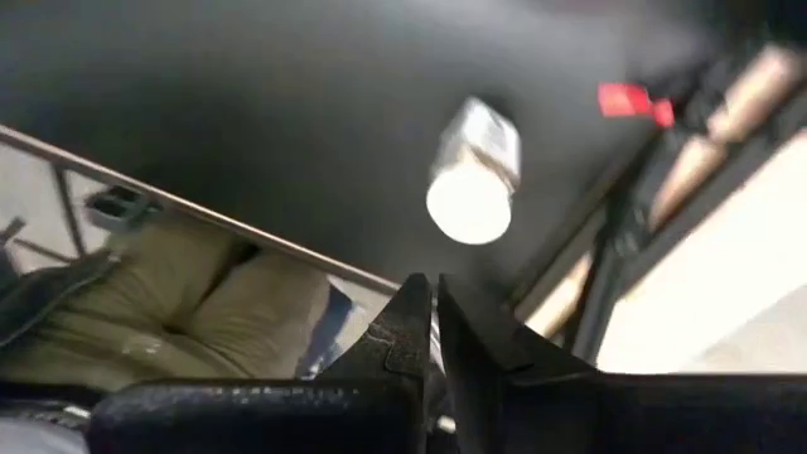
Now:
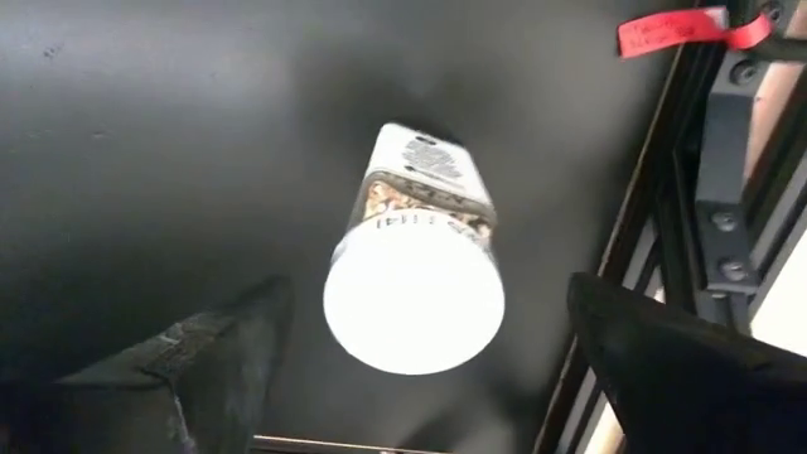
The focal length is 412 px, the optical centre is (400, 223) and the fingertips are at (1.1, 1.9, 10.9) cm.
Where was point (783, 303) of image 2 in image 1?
[670, 276]
